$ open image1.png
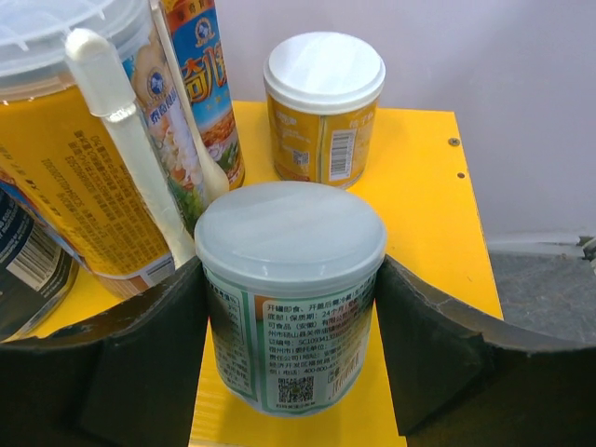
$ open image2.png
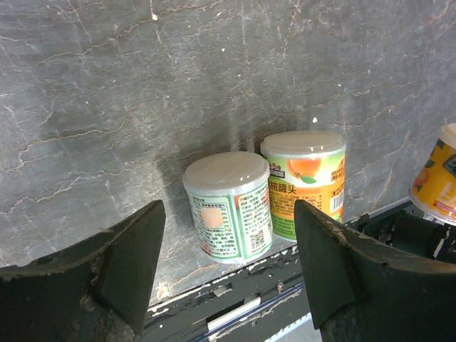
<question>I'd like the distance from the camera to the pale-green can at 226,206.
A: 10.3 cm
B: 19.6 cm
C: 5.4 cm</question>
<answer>B</answer>
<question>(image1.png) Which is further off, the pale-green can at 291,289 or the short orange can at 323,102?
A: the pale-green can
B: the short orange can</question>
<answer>B</answer>
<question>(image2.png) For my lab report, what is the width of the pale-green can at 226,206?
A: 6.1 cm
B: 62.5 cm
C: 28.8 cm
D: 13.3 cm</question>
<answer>A</answer>
